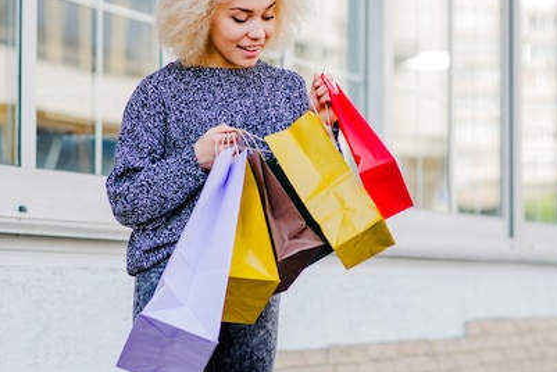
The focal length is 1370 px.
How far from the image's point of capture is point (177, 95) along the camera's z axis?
2867mm

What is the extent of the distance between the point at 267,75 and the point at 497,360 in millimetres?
4695

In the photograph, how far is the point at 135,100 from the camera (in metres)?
2.86

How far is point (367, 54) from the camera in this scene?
6236 mm

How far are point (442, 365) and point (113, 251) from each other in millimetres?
2715

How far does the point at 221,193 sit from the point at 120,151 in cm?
26

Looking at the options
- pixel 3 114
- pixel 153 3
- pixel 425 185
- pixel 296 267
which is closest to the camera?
pixel 296 267

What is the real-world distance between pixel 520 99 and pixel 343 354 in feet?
8.51

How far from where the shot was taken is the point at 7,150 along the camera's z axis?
416cm

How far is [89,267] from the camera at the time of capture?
4.29 m

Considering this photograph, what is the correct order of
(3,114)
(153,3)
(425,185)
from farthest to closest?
(425,185) > (153,3) > (3,114)

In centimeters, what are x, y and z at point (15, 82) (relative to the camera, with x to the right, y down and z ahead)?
(-80, -32, 421)

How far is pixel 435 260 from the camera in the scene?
6.64m

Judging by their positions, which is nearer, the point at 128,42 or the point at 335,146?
the point at 335,146

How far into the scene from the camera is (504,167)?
769cm

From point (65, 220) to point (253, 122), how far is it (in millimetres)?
1453

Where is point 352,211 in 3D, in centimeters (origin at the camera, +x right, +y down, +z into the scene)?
(15, 5, 280)

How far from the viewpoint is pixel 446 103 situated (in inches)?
277

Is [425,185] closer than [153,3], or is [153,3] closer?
[153,3]

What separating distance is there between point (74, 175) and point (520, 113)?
401cm

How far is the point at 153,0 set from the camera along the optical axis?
5242mm

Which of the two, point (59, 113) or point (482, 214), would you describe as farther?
point (482, 214)

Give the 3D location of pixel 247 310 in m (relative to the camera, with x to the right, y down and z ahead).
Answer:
(-0.06, 0.25, 2.73)
